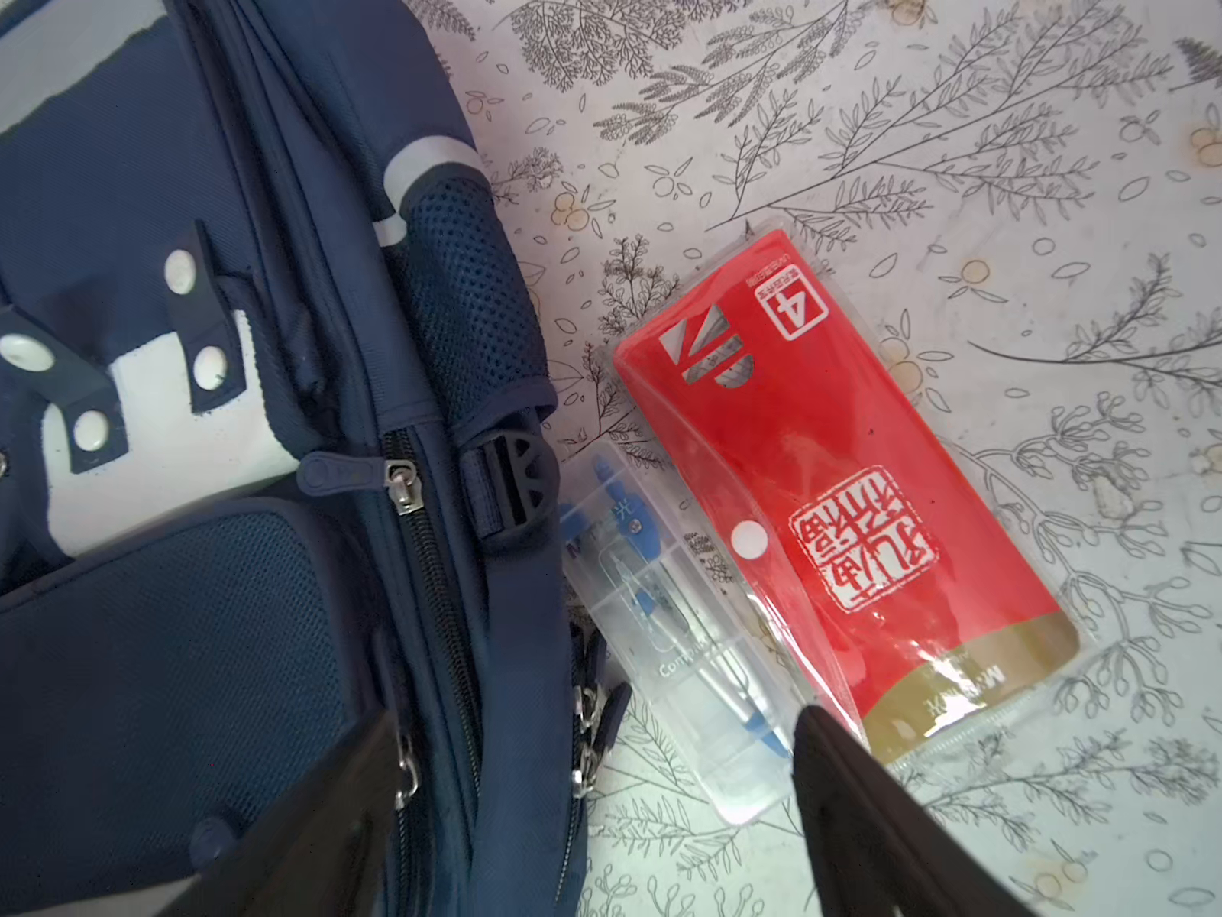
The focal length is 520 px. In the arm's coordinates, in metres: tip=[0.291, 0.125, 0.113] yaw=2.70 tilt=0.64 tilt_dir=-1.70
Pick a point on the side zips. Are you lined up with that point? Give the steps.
Side zips: pixel (401, 484)
Going straight down, the gripper lands at: (650, 633)
Gap right in the picture ≈ -0.055 m
Gap up in the picture ≈ 0.047 m
Picture right, in the arm's axes = (cos(yaw), sin(yaw)) = (cos(2.70), sin(2.70)) = (-0.904, 0.427)
Picture up, in the arm's axes = (-sin(yaw), cos(yaw)) = (-0.427, -0.904)
Move = gap right · picture right + gap up · picture up = -0.055 · (-0.904, 0.427) + 0.047 · (-0.427, -0.904) = (0.030, -0.066) m
Goal = tip + move = (0.291, 0.125) + (0.030, -0.066) = (0.321, 0.059) m
Length of the move = √(0.030² + (-0.066)²) = 0.072 m
Lined up (within 0.02 m)? 0.072 ≥ 0.02, so no
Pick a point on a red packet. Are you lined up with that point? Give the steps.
Red packet: pixel (840, 509)
Going straight down, the gripper lands at: (650, 633)
Gap right in the picture ≈ 0.066 m
Gap up in the picture ≈ 0.041 m
Picture right, in the arm's axes = (cos(yaw), sin(yaw)) = (cos(2.70), sin(2.70)) = (-0.904, 0.427)
Picture up, in the arm's axes = (-sin(yaw), cos(yaw)) = (-0.427, -0.904)
Move = gap right · picture right + gap up · picture up = 0.066 · (-0.904, 0.427) + 0.041 · (-0.427, -0.904) = (-0.077, -0.009) m
Goal = tip + move = (0.291, 0.125) + (-0.077, -0.009) = (0.214, 0.116) m
Length of the move = √((-0.077)² + (-0.009)²) = 0.078 m
Lined up (within 0.02 m)? 0.078 ≥ 0.02, so no
